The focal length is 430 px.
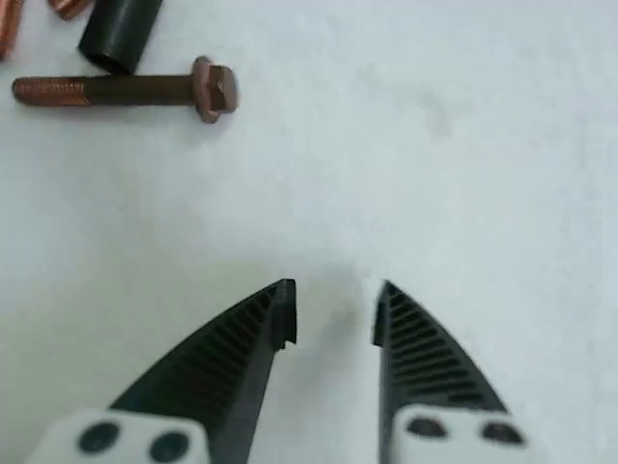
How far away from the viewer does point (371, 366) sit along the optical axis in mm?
158

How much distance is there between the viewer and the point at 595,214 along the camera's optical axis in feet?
0.528

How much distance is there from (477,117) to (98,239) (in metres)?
0.146

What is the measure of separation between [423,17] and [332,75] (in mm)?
40

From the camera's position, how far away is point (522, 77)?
16.2 cm

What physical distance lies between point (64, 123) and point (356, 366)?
0.140m

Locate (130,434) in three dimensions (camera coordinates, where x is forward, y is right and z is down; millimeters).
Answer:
(73, -31, 34)

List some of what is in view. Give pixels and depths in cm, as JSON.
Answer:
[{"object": "sleeve", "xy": [118, 29], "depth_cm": 14.7}]

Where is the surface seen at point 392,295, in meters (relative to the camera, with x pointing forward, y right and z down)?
(0.131, 0.023, 0.019)

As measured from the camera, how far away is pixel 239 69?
0.532 ft

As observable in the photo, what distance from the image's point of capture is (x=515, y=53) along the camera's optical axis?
0.162 m

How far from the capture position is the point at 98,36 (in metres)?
0.147

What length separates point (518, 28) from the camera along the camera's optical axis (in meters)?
0.163

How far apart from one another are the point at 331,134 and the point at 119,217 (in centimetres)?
8.4

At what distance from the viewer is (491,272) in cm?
16.0
